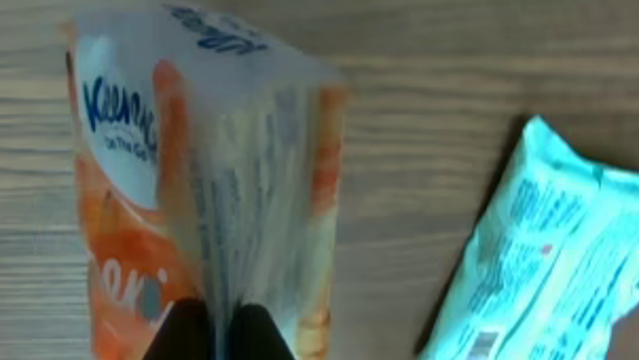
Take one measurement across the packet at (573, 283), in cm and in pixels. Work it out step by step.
Real size ≈ 6.9 cm
Edge pixels: (471, 239), (628, 308)
Size in the image = √((628 - 471)² + (308 - 239)²) = 171 px
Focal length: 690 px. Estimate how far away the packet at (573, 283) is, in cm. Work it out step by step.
Distance from the camera = focal length × real size / size in the image = 690 × 6.9 / 171 = 27.8 cm
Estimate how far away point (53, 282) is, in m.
0.305
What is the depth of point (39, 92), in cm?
27.5
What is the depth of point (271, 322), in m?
0.084
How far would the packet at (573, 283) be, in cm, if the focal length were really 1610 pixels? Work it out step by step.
Distance from the camera = focal length × real size / size in the image = 1610 × 6.9 / 171 = 65.0 cm
